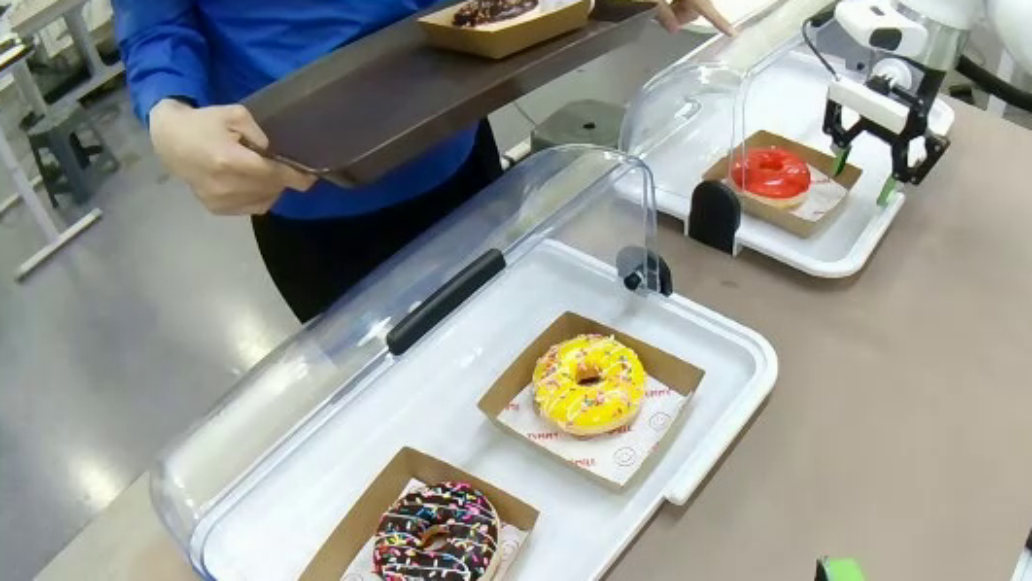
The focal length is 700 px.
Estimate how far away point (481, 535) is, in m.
0.475
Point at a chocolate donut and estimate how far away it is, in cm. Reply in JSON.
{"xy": [434, 546], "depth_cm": 47.3}
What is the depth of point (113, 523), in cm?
59.2
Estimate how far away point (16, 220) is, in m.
2.475
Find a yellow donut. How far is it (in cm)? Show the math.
Pixel: (589, 377)
Edge pixels: (533, 384), (644, 384)
Size in pixels = 644 - 533 = 111 px
Physical size ~ 9.0 cm
Distance from the camera = focal length * physical size / size in pixels = 700 * 9.0 / 111 = 56.8 cm
